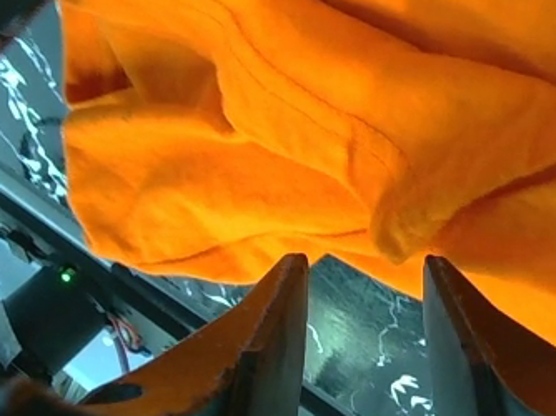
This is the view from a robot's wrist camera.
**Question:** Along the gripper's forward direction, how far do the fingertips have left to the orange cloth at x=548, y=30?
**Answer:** 1.9cm from the fingertips.

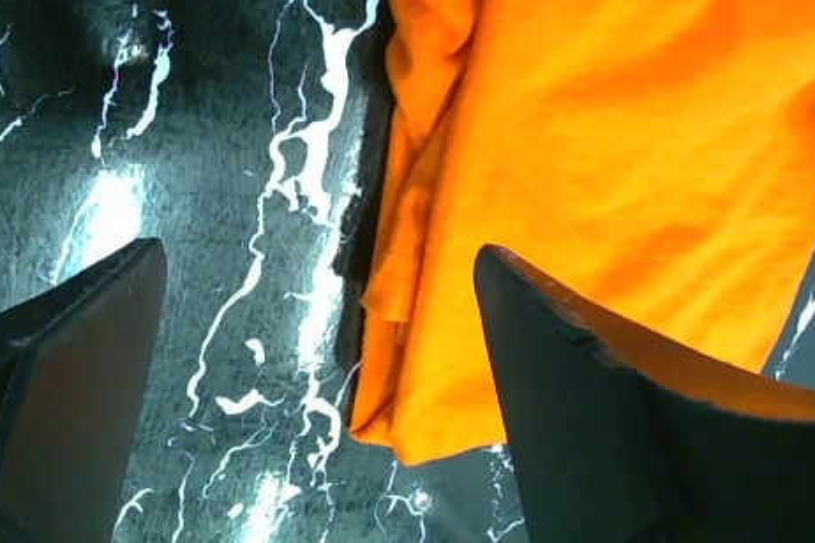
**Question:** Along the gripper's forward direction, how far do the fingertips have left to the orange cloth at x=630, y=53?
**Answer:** 8.5cm from the fingertips.

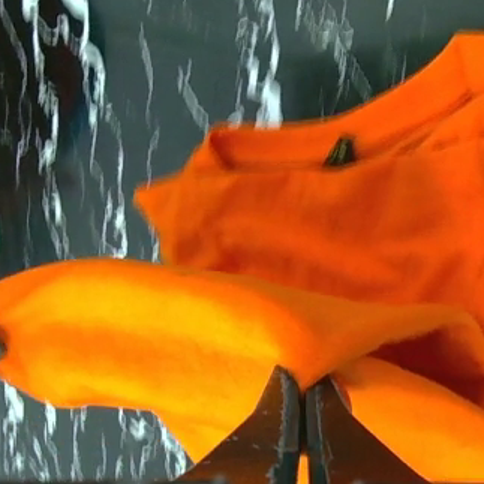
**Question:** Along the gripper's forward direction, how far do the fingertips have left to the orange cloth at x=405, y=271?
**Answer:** 9.8cm from the fingertips.

